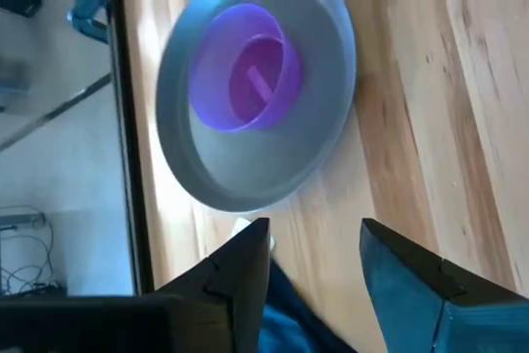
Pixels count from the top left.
Tell the distance of the fingers tips to the plate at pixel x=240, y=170. A rough figure will do. 252 millimeters from the fingertips.
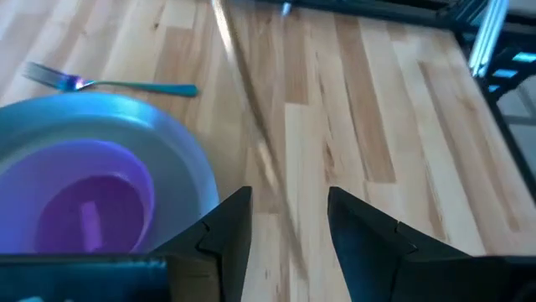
Tell the distance of the fingers tips to the plate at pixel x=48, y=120. A rough figure will do. 292 millimeters from the fingertips.
